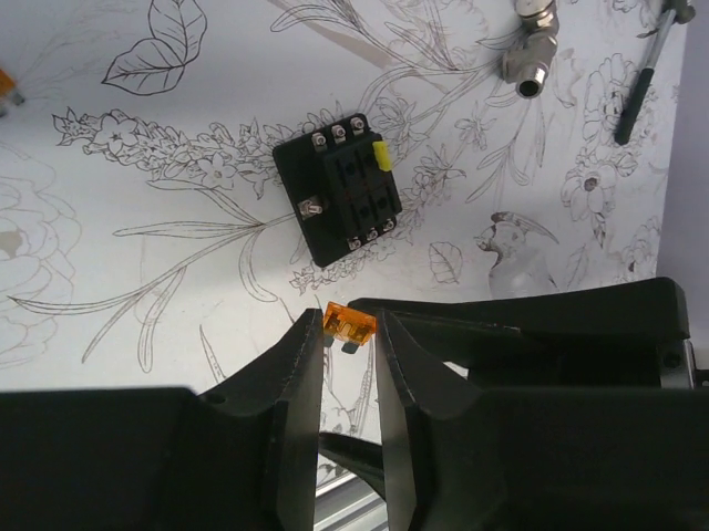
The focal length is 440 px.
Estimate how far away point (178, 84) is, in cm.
23.3
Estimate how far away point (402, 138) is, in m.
0.316
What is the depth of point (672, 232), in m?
0.573
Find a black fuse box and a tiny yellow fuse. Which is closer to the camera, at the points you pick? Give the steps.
Black fuse box: at (336, 168), depth ≈ 27.0 cm
Tiny yellow fuse: at (348, 325), depth ≈ 14.9 cm
Comparison: 14.9 < 27.0
Closer to the camera: tiny yellow fuse
